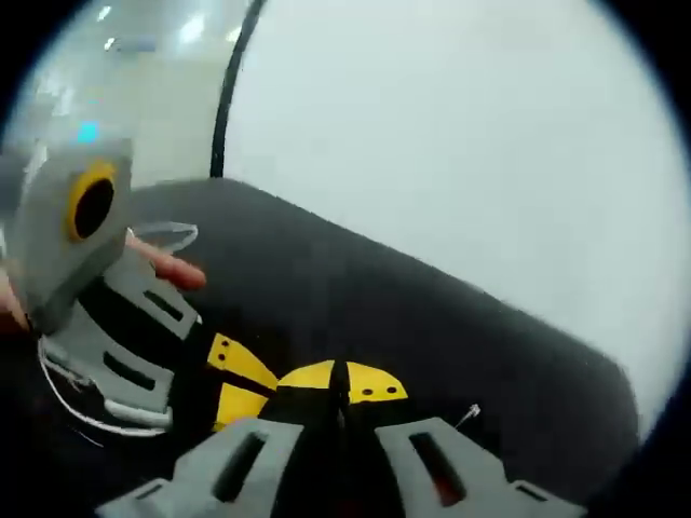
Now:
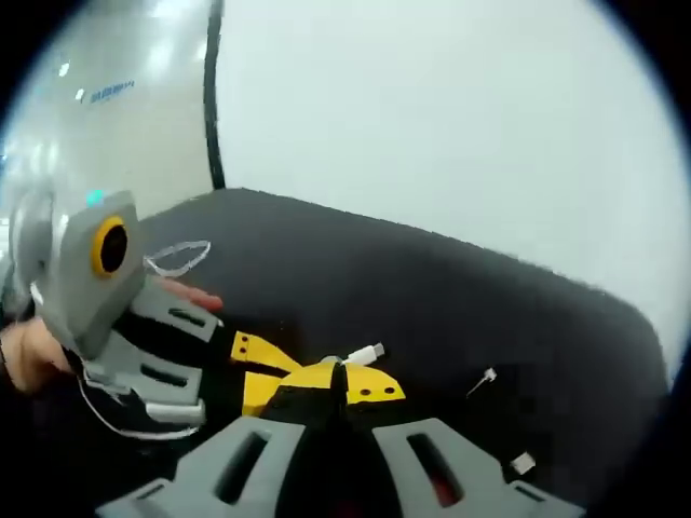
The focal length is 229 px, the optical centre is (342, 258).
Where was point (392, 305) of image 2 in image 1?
[378, 328]
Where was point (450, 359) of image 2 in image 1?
[433, 391]
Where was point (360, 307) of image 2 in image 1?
[345, 324]
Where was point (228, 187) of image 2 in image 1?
[225, 177]
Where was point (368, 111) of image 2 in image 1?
[383, 129]
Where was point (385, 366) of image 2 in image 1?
hidden
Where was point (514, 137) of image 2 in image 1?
[523, 181]
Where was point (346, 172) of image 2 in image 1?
[347, 184]
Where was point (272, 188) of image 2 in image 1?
[269, 186]
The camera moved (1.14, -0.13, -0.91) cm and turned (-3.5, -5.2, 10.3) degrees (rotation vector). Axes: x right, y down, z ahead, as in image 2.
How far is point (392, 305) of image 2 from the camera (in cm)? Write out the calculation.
Same point in image 1: (378, 328)
Lens distortion: small
Without the rotation = (378, 328) rotated by (3.5, 5.2, -10.3) degrees = (410, 305)
Shift in x = 410 - 392 = 18 px
Pixels from centre = 410 - 342 = 68 px
Depth = (focal length · move right - pixels from centre · move ahead) / shift = (229 · 1.14 - 68 · (-0.91)) / 18 = (261.06 - (-61.88)) / 18 = 322.94 / 18 = 17.9 cm
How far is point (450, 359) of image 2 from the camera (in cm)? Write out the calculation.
Same point in image 1: (433, 391)
Lens distortion: too large to triangulate
Estimated depth ≈ 12.7 cm
